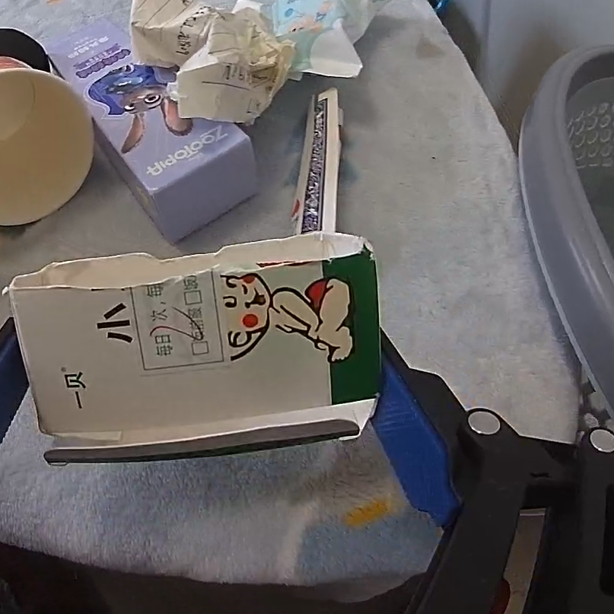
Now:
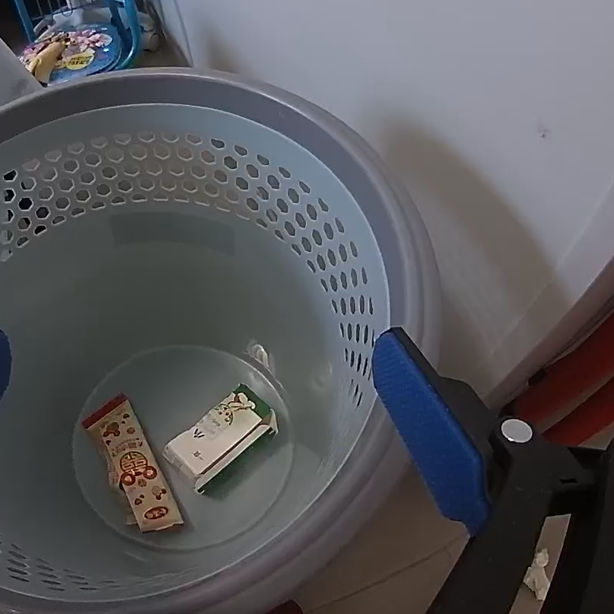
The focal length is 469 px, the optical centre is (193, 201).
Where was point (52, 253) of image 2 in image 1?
hidden
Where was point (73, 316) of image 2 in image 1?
hidden
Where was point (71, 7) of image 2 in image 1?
out of view
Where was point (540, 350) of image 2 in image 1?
out of view
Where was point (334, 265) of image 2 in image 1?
out of view
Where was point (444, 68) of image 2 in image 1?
out of view
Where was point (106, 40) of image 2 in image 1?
out of view
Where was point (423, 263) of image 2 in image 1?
out of view
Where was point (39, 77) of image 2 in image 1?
hidden
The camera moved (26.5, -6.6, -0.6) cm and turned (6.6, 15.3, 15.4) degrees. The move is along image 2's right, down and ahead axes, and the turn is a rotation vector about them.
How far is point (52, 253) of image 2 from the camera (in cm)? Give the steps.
In image 1: hidden, so can't triangulate
Estimated depth ≈ 30.3 cm
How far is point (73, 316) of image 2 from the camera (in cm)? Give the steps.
In image 1: hidden, so can't triangulate
Estimated depth ≈ 33.8 cm
